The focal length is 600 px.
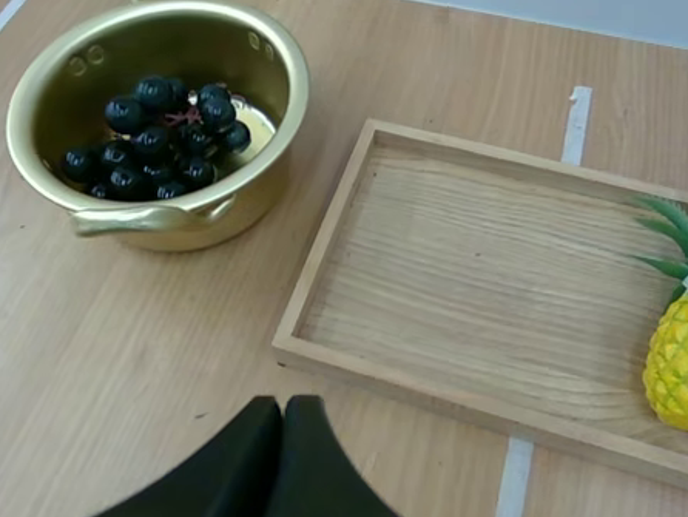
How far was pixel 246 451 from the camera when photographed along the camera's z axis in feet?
0.290

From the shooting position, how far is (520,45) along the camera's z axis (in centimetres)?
43.3

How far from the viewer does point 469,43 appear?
0.437 m

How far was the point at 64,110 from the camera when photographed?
1.178ft

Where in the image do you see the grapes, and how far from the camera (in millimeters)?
(158, 131), 327 millimeters

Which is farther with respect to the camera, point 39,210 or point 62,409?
point 39,210

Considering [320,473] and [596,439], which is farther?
[596,439]

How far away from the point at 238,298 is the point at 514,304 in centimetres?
15.5

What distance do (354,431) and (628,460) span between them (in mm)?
131

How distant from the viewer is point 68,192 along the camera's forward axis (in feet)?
0.972

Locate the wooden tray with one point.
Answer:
(472, 284)

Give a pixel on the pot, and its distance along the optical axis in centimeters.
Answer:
[259, 56], 37.2 centimeters

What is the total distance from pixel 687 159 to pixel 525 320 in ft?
0.542

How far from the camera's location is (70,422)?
314 mm

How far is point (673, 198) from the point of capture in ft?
1.093

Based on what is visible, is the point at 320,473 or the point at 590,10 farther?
the point at 590,10

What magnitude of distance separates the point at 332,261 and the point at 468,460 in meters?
0.129

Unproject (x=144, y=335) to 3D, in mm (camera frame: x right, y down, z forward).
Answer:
(-112, 43, 336)

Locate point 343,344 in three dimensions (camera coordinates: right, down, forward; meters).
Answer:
(0.000, 0.046, 0.318)

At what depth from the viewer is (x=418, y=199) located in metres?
0.361
